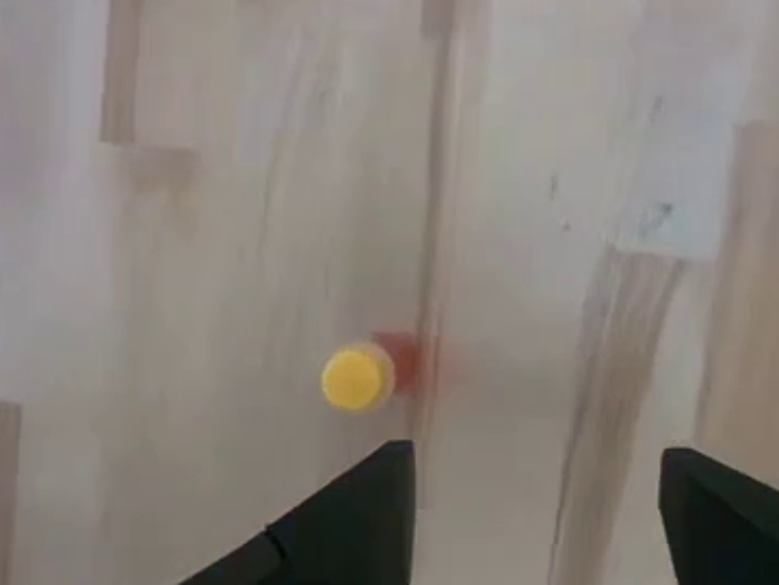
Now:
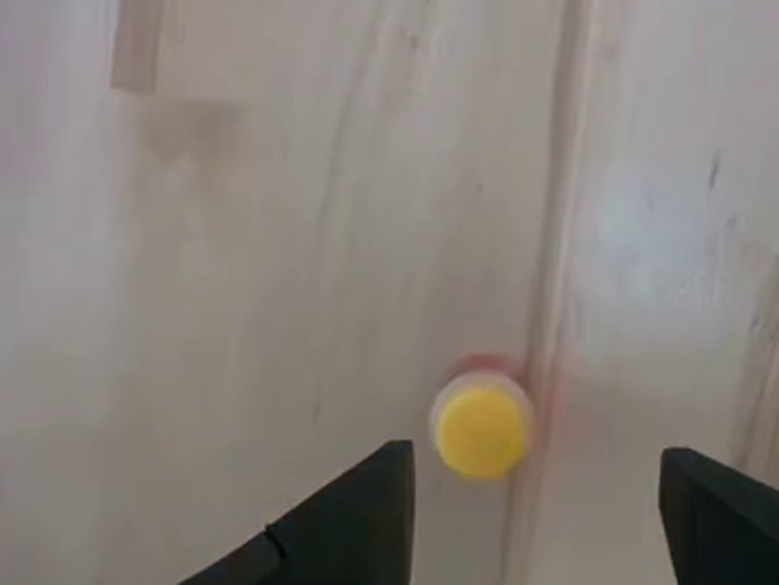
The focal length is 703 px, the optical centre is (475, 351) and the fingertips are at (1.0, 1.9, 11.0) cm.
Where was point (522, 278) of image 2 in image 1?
[411, 273]
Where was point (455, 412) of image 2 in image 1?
[337, 364]
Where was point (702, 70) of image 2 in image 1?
[541, 111]
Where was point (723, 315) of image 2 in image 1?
[564, 296]
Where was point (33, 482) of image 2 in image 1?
[53, 442]
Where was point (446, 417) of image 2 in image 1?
[330, 368]
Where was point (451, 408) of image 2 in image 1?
[334, 361]
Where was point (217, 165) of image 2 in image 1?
[182, 197]
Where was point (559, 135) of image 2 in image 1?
[435, 165]
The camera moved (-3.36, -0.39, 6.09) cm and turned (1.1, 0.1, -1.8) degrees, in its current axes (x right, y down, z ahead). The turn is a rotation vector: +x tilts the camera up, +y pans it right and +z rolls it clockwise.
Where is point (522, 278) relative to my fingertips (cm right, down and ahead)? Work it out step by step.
Same point in image 1: (411, 273)
Lens distortion: small
With the camera's turn undone = (411, 273) rotated by (-1.1, -0.1, 1.8) degrees = (412, 285)
Parallax in x = 412 - 522 = -110 px
Pixels from centre = 412 - 475 = -63 px
Depth = (focal length × move right - pixels from centre × move ahead) / parallax = (703 × (-3.36) - (-63) × 6.09) / (-110) = (-2362.08 - (-383.67)) / (-110) = -1978.41 / (-110) = 18.0 cm
Right of the camera = (x - centre x) × depth / focal length = (522 - 475) × 18.0 / 703 = 1.2 cm
Down from the camera = (y - centre y) × depth / focal length = (278 - 351) × 18.0 / 703 = -1.9 cm
Offset = (right, down, depth) - fingertips = (1.2, -1.9, 18.0) - (1.0, 1.9, 11.0) = (0.2, -3.8, 7.0) cm
Would closing now pinch that exact spot? no
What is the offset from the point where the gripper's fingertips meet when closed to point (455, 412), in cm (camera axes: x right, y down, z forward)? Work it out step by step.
Same point in image 1: (337, 364)
Lens distortion: small
With the camera's turn undone = (337, 364) rotated by (-1.1, -0.1, 1.8) degrees = (335, 373)
Parallax in x = 335 - 455 = -120 px
Pixels from centre = 335 - 475 = -140 px
Depth = (focal length × move right - pixels from centre × move ahead) / parallax = (703 × (-3.36) - (-140) × 6.09) / (-120) = (-2362.08 - (-852.6)) / (-120) = -1509.48 / (-120) = 12.6 cm
Right of the camera = (x - centre x) × depth / focal length = (455 - 475) × 12.6 / 703 = -0.4 cm
Down from the camera = (y - centre y) × depth / focal length = (412 - 351) × 12.6 / 703 = 1.1 cm
Offset = (right, down, depth) - fingertips = (-0.4, 1.1, 12.6) - (1.0, 1.9, 11.0) = (-1.4, -0.8, 1.6) cm
Would closing now pinch that exact spot? no
